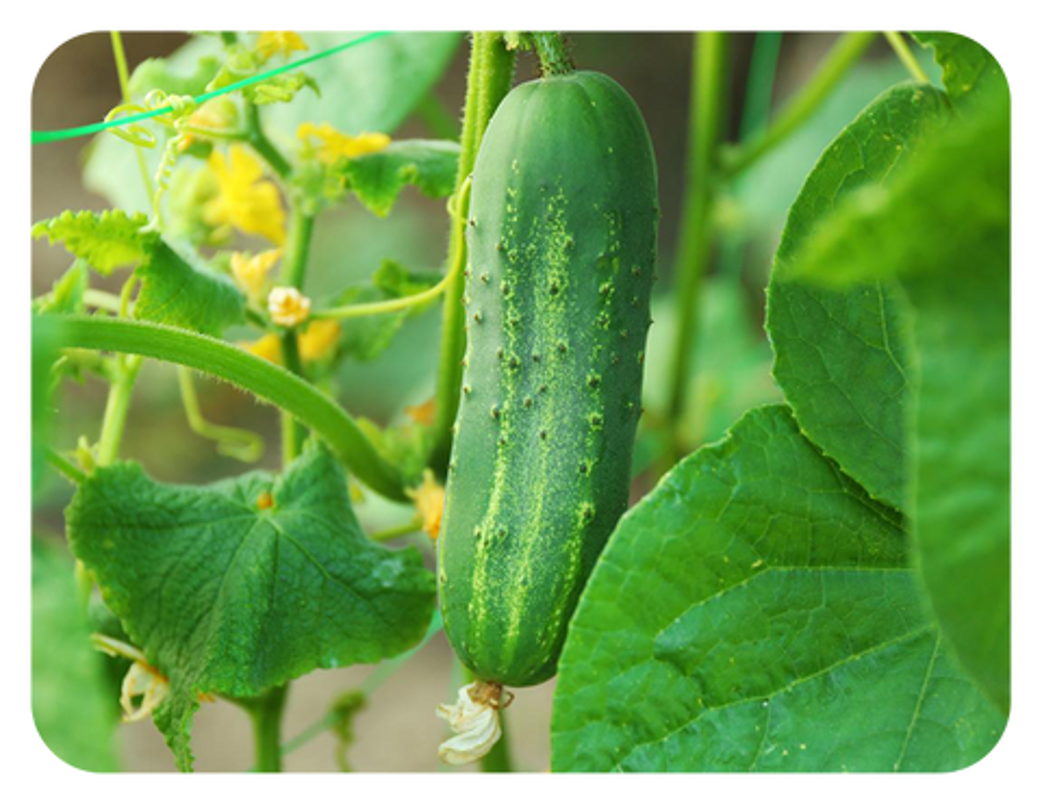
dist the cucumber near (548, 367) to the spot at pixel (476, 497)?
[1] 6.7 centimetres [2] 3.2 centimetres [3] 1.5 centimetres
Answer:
[2]
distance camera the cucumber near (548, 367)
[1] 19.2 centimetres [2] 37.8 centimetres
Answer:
[2]
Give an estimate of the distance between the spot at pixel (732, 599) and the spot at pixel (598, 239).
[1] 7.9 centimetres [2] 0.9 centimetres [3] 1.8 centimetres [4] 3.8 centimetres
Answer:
[1]
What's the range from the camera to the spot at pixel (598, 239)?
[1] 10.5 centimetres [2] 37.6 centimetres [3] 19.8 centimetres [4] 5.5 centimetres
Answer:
[2]
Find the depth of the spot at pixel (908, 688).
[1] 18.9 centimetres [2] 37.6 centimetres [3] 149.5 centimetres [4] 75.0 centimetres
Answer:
[2]
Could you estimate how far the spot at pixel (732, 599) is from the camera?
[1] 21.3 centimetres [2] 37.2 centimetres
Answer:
[2]
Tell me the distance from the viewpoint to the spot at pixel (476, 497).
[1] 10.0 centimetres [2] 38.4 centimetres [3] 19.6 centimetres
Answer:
[2]
